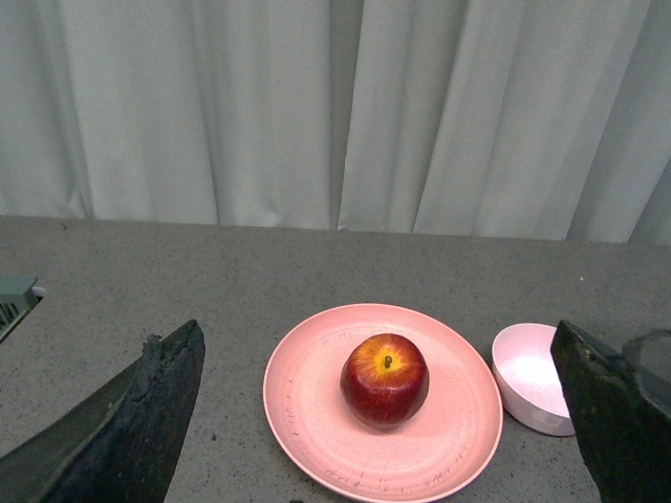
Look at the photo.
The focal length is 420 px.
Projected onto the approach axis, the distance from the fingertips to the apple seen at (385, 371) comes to 19cm.
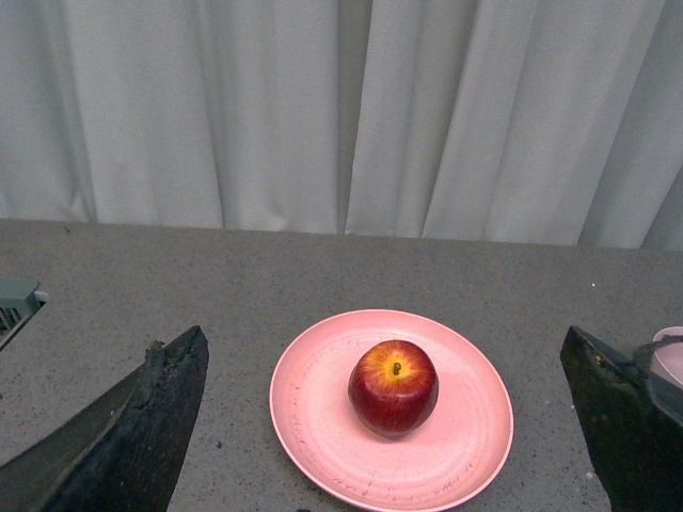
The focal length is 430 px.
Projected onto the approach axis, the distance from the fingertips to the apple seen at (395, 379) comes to 18cm.
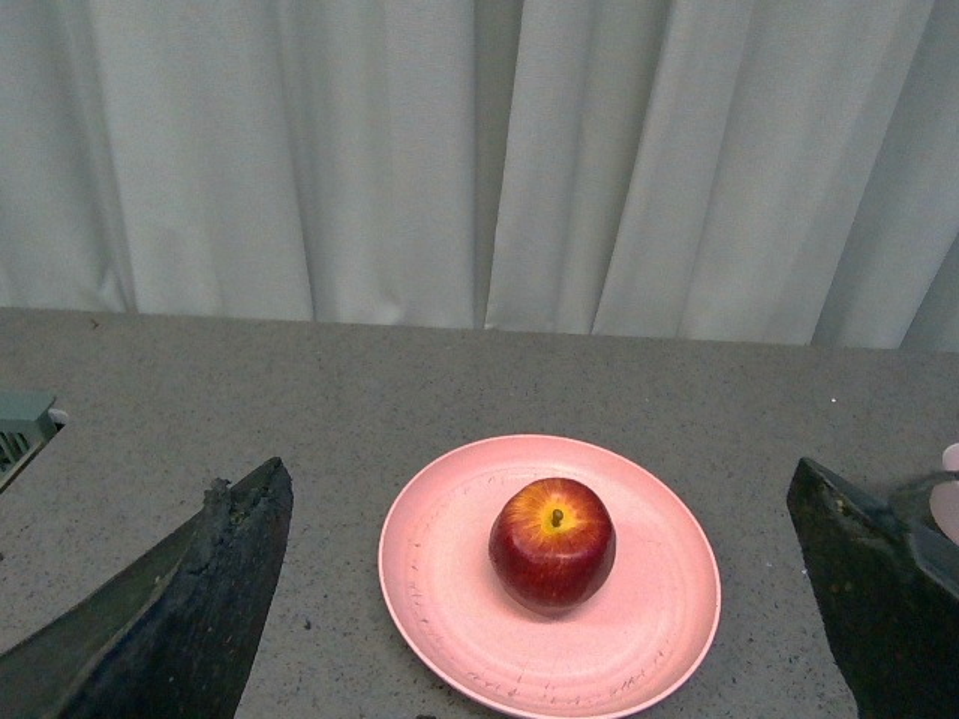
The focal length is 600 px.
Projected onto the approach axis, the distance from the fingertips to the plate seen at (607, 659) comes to 15cm.
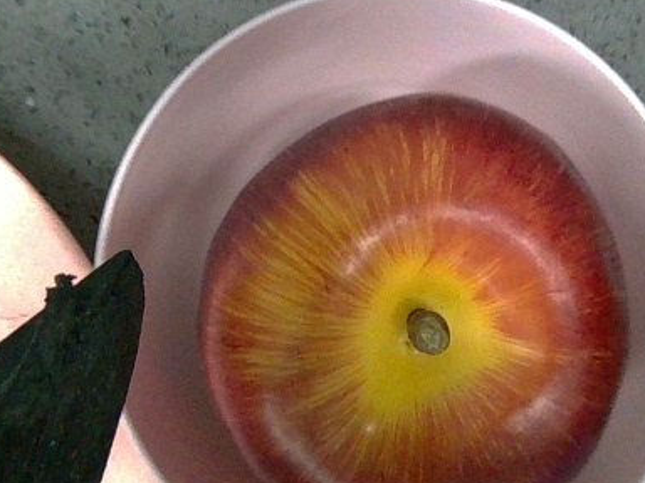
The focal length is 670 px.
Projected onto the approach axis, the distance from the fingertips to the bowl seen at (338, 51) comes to 6cm.
